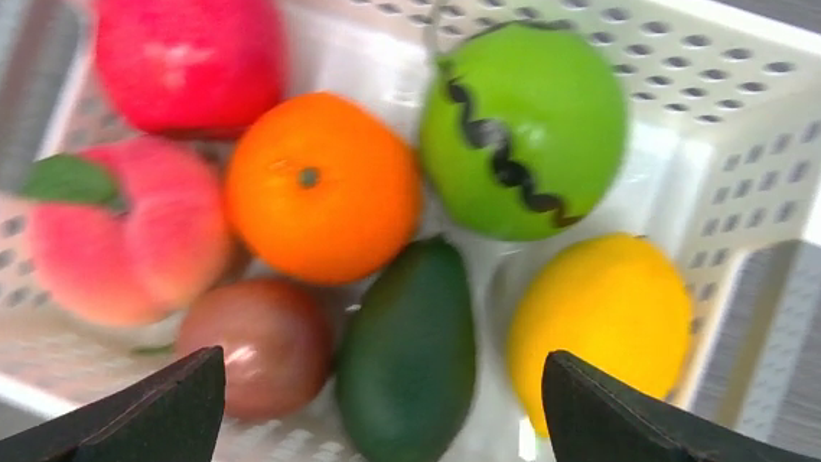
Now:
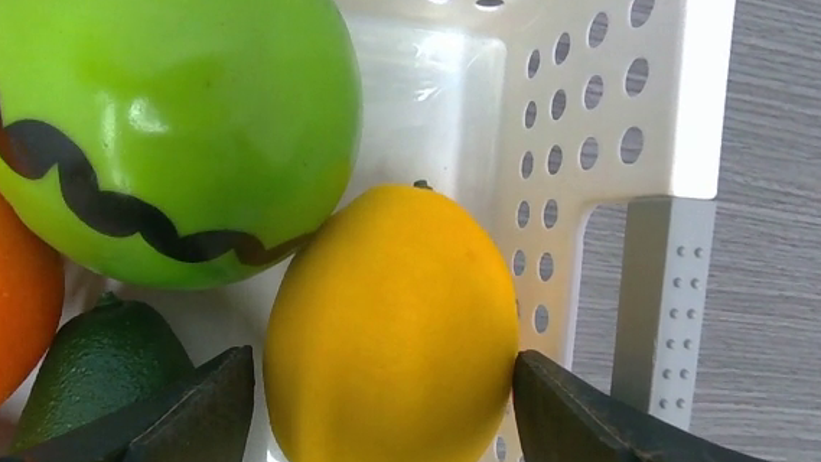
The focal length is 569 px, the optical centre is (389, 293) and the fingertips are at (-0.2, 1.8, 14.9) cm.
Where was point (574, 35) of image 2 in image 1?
[762, 146]
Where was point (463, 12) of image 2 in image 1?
[688, 122]
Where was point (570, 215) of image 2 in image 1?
[734, 257]
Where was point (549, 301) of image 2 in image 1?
[705, 312]
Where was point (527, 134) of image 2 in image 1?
[715, 207]
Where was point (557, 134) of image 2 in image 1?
[736, 207]
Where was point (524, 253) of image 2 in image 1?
[695, 284]
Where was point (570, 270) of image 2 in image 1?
[725, 291]
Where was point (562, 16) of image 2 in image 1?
[756, 134]
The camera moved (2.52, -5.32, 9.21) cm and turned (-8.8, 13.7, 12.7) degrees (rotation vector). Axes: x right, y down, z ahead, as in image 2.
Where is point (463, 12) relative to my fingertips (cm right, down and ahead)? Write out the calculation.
Match in image 1: (688, 122)
Lens distortion: small, but the point shifts too little to triangulate reliably
Depth ≈ 16.2 cm
Right of the camera = (x - centre x) · depth / focal length = (463 - 389) · 16.2 / 569 = 2.1 cm
Down from the camera = (y - centre y) · depth / focal length = (12 - 293) · 16.2 / 569 = -8.0 cm
Offset = (right, down, depth) - fingertips = (2.1, -8.0, 16.2) - (-0.2, 1.8, 14.9) = (2.3, -9.8, 1.3) cm
Would closing now pinch that exact spot? no
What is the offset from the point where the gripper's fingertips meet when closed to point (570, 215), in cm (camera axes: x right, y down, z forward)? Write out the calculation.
Match in image 1: (734, 257)
Lens distortion: small
With the camera's turn undone = (734, 257) rotated by (8.8, -13.7, -12.7) degrees = (553, 120)
Parallax in y = 120 - 215 = -95 px
Pixels from centre = 120 - 293 = -173 px
Depth = (focal length · move down - pixels from centre · move ahead) / parallax = (569 · (-5.32) - (-173) · 9.21) / (-95) = (-3027.08 - (-1593.33)) / (-95) = -1433.75 / (-95) = 15.1 cm
Right of the camera = (x - centre x) · depth / focal length = (570 - 389) · 15.1 / 569 = 4.8 cm
Down from the camera = (y - centre y) · depth / focal length = (215 - 293) · 15.1 / 569 = -2.1 cm
Offset = (right, down, depth) - fingertips = (4.8, -2.1, 15.1) - (-0.2, 1.8, 14.9) = (5.0, -3.9, 0.2) cm
Would closing now pinch that exact spot? no
